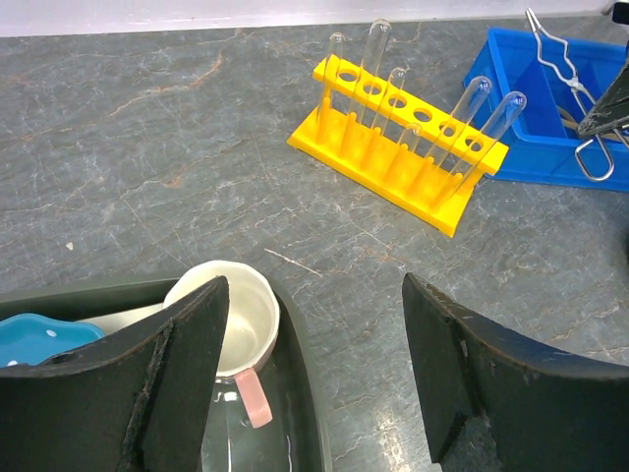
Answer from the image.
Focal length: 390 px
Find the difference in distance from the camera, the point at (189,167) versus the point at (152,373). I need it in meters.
0.376 metres
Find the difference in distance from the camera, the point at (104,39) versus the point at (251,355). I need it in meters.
0.260 metres
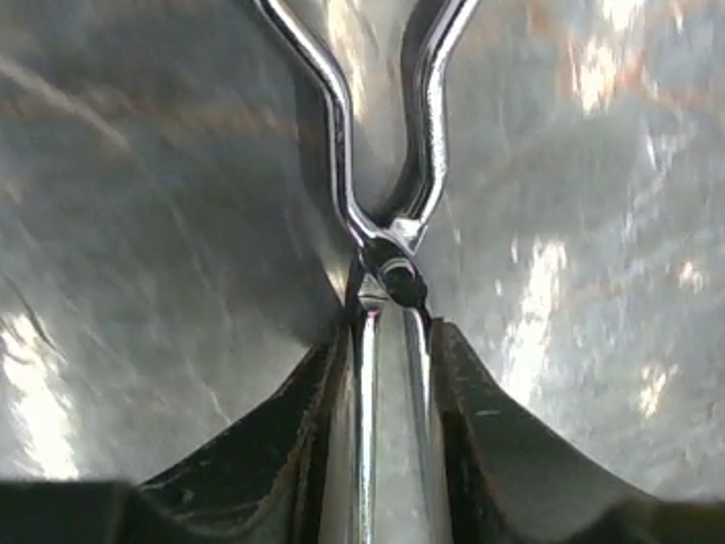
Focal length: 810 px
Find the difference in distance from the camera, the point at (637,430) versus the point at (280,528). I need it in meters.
0.141 metres
